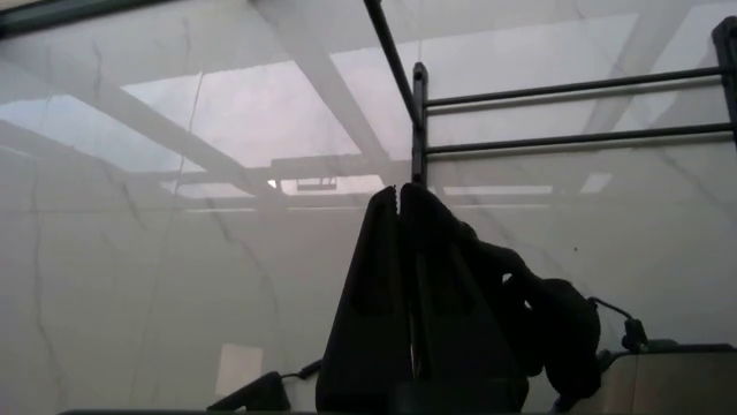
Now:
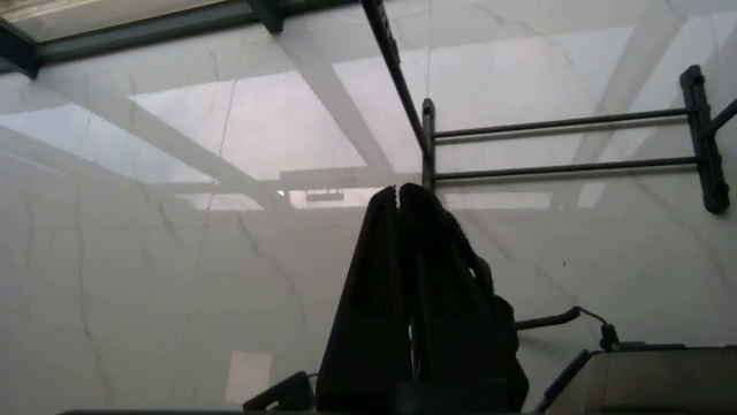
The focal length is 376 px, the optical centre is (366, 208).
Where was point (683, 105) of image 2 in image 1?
[716, 64]
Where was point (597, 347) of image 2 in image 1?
[618, 345]
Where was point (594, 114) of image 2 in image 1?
[611, 76]
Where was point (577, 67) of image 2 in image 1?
[590, 25]
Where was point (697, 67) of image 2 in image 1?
[733, 18]
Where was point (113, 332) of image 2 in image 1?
[68, 326]
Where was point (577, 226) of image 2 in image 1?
[590, 205]
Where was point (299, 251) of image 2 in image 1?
[274, 235]
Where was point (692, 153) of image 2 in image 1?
[727, 119]
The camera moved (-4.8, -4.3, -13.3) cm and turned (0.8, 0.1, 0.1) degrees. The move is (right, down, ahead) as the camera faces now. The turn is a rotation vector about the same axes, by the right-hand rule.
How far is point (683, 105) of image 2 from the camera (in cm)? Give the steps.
Same point in image 1: (716, 64)
Lens distortion: small
Without the rotation = (716, 64) rotated by (-0.8, -0.1, -0.1) degrees = (713, 70)
Disparity in y = 70 - 105 = -35 px
Pixels from centre = 70 - 208 = -138 px
Depth = (focal length * move down - pixels from centre * move ahead) / disparity = (376 * (-4.3) - (-138) * (-13.3)) / (-35) = (-1616.8 - 1835.4) / (-35) = -3452.2 / (-35) = 98.6 cm
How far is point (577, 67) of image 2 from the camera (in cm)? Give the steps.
Same point in image 1: (590, 25)
Lens distortion: small
Without the rotation = (590, 25) rotated by (-0.8, -0.1, -0.1) degrees = (587, 31)
Disparity in y = 31 - 67 = -36 px
Pixels from centre = 31 - 208 = -177 px
Depth = (focal length * move down - pixels from centre * move ahead) / disparity = (376 * (-4.3) - (-177) * (-13.3)) / (-36) = (-1616.8 - 2354.1) / (-36) = -3970.9 / (-36) = 110.3 cm
